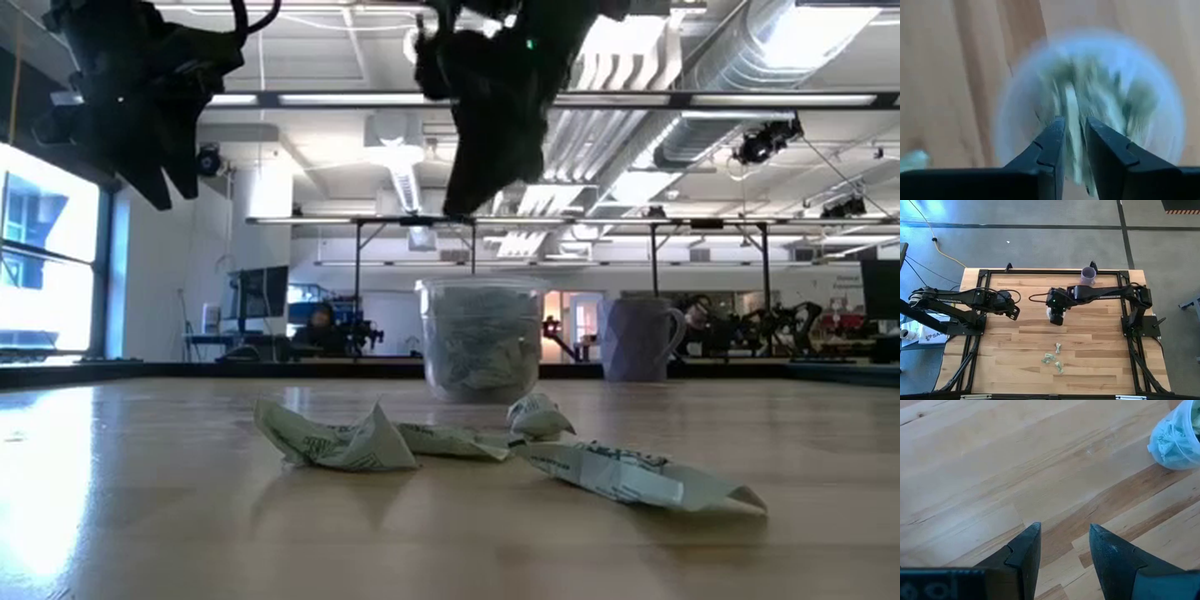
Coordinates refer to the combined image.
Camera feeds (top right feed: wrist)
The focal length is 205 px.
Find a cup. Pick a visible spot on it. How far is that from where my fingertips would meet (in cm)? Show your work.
Where the fingertips would meet: pixel (1078, 123), depth ~ 10.9 cm
Cup: pixel (1093, 101), depth ~ 12.0 cm
Ahead = object depth - fingertip depth = 12.0 - 10.9 = 1.1 cm
Right of the fingertips ~ 1.0 cm
Down from the fingertips ~ -1.1 cm
Total distance = sqrt(ahead**2 + right**2 + down**2) = sqrt(1.1**2 + 1.0**2 + (-1.1)**2) = 1.8 cm
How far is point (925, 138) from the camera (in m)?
0.200
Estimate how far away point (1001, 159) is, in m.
0.197
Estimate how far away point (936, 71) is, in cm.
20.1
